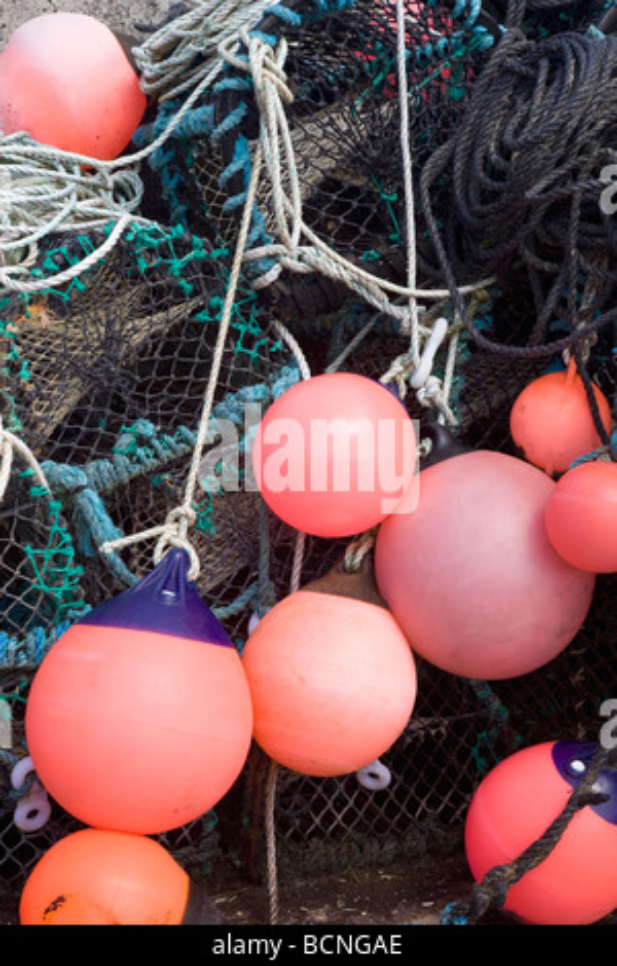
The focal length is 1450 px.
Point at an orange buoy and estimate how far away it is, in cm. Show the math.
Position in the image: (140, 710)
Edges: (110, 827), (184, 551)
Size in the image = √((184 − 110)² + (827 − 551)²) = 286 px
Actual size ≈ 38.9 cm
Distance = focal length × actual size / size in the image = 1450 × 38.9 / 286 = 197.2 cm
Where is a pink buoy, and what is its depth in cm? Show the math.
Position in the image: (480, 570)
Edges: (445, 459), (517, 675)
Size in the image = √((517 − 445)² + (675 − 459)²) = 228 px
Actual size ≈ 34.1 cm
Distance = focal length × actual size / size in the image = 1450 × 34.1 / 228 = 216.9 cm
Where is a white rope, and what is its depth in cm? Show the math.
Position in the image: (188, 510)
Edges: (159, 560), (258, 144)
Size in the image = √((258 − 159)² + (560 − 144)²) = 428 px
Actual size ≈ 64.5 cm
Distance = focal length × actual size / size in the image = 1450 × 64.5 / 428 = 218.5 cm
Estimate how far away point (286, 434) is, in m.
2.150
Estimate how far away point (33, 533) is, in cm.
237.4
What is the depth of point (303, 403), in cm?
216.3
